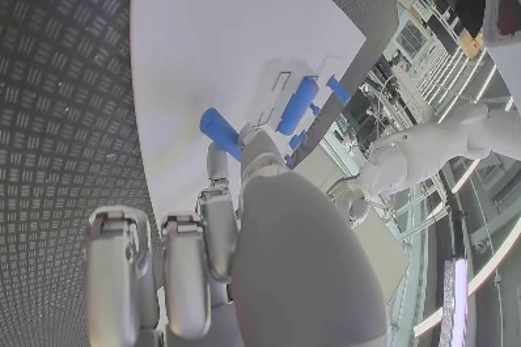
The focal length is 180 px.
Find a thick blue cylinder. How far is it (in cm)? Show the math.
Location: (297, 105)
Edges: (280, 132), (314, 79)
Apparent span = sqrt((314 - 280)^2 + (132 - 79)^2) = 63 px
Physical span: about 6.4 cm
Depth = focal length * physical span / apparent span = 180 * 6.4 / 63 = 18.3 cm
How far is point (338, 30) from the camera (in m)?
0.168
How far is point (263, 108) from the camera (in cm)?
16.3
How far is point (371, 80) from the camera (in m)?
0.633
